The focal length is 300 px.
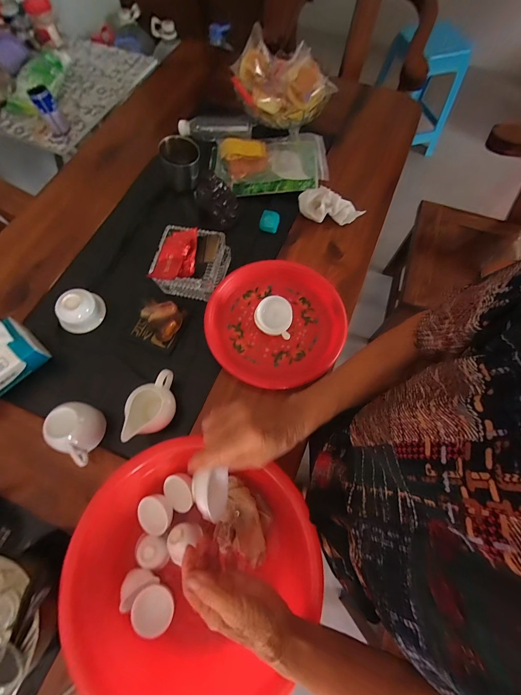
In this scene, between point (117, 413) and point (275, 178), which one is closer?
point (117, 413)

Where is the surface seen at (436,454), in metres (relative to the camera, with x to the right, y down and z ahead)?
(0.129, 0.079, 0.220)

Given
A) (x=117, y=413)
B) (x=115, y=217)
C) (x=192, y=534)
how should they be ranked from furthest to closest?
(x=115, y=217), (x=117, y=413), (x=192, y=534)

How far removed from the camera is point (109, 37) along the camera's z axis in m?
1.40

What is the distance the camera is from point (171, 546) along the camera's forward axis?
41.2 cm

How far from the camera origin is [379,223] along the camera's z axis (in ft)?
2.17

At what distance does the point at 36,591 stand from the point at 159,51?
2.05m

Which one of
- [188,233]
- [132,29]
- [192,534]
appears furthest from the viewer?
[132,29]

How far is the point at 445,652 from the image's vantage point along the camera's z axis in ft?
0.65

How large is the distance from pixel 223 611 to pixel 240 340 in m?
0.38

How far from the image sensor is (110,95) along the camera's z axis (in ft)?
3.65

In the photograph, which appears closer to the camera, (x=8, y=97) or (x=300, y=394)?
(x=300, y=394)

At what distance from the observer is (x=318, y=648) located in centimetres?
29.8

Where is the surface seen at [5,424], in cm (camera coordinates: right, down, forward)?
(-43.9, 13.2, 51.6)

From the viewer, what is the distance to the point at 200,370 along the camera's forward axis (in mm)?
583

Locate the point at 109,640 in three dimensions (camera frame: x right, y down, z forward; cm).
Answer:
(-18.4, 35.8, 36.5)

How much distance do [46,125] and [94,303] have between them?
0.87m

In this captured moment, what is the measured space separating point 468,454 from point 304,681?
10.77 inches

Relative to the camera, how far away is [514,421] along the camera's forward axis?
0.18m

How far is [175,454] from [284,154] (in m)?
0.71

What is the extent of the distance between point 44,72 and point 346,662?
1.64 meters

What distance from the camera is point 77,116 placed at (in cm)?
103.9

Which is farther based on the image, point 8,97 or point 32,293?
point 8,97
